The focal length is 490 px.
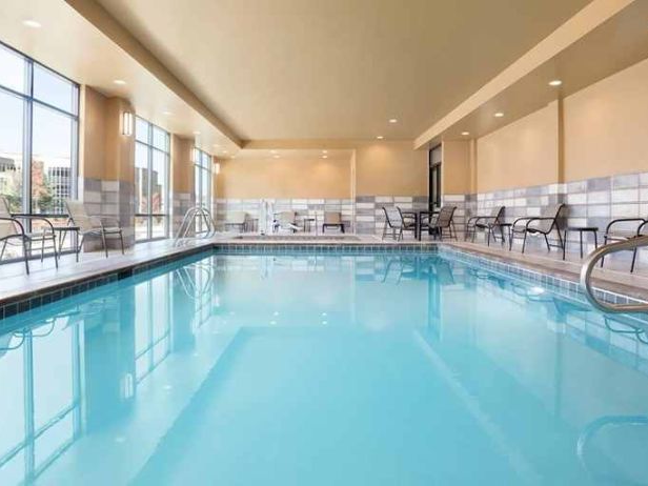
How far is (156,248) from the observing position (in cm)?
751

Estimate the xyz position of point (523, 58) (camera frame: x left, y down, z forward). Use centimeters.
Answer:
(-236, -218, 586)

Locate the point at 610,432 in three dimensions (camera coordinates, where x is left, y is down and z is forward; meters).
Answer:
(-0.93, 0.61, 1.60)

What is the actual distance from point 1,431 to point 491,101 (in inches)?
276

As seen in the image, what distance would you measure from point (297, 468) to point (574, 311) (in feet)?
9.96

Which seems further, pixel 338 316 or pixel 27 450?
pixel 338 316

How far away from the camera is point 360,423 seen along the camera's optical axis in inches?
65.2

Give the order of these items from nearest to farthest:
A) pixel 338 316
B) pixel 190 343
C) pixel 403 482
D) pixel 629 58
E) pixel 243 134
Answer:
pixel 403 482
pixel 190 343
pixel 338 316
pixel 629 58
pixel 243 134

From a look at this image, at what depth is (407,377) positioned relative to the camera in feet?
7.08

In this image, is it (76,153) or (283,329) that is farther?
(76,153)

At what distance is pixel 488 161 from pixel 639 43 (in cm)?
498

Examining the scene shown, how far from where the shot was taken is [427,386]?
2.04m

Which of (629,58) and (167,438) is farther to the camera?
(629,58)

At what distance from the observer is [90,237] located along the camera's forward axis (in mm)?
7105

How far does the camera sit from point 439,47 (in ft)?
18.3

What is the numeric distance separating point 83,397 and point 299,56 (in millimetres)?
4963

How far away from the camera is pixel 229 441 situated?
59.4 inches

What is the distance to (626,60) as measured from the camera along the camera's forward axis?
5.27m

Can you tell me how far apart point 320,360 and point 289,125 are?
27.6ft

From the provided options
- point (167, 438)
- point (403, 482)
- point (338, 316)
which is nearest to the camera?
point (403, 482)

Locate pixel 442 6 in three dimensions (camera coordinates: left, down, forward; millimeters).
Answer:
(-1073, -2143, 4486)

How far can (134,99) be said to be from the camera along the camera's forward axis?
736cm

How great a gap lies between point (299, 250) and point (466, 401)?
22.4ft
